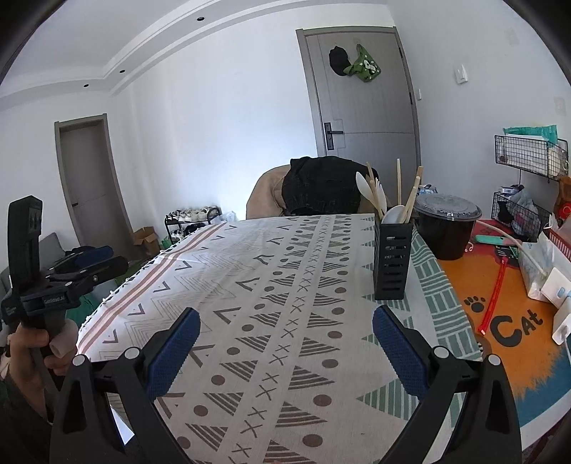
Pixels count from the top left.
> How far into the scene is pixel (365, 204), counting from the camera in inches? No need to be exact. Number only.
27
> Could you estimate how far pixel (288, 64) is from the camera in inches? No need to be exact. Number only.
54
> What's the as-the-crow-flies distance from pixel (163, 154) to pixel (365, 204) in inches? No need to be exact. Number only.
89
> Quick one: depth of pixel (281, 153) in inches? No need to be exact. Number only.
70
